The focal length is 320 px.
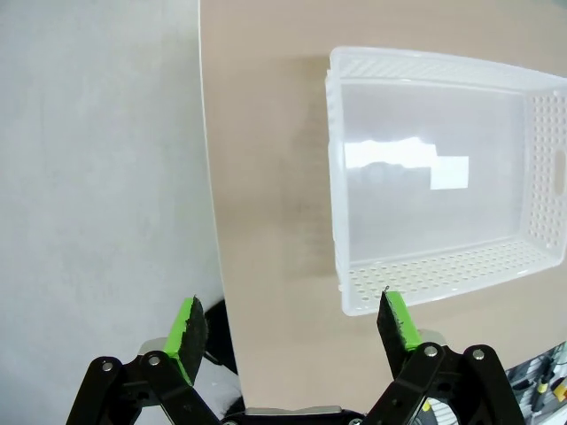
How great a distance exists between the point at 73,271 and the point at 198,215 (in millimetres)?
657

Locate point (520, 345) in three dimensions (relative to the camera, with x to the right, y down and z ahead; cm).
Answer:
(39.0, 21.1, 39.4)

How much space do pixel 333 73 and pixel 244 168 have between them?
12.5 cm

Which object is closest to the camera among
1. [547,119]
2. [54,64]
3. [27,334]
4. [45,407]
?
[547,119]

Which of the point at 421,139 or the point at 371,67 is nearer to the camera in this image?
the point at 371,67

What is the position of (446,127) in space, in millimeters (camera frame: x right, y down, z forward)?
(171, -93, 298)

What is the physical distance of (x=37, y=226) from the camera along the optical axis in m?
1.130

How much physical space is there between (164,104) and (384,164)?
984 mm

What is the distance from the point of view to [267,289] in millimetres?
330

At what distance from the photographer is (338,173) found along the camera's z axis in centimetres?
22.9

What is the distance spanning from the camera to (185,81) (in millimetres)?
1041

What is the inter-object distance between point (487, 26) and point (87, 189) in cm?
132.4

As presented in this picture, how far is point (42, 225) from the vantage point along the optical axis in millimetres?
1132

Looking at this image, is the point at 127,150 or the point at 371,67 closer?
the point at 371,67

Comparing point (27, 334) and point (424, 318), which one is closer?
point (424, 318)

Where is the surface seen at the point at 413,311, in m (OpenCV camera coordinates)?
(0.156, 0.113, 0.351)

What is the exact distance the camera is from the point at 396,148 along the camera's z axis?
300 mm

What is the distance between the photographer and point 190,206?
45.85 inches

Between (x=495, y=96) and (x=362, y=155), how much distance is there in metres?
0.183

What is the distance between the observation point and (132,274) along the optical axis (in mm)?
1222

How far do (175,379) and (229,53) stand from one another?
0.266 m

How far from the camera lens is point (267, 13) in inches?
10.16

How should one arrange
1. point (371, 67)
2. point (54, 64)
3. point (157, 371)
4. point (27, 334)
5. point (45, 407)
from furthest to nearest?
point (45, 407) → point (27, 334) → point (54, 64) → point (371, 67) → point (157, 371)
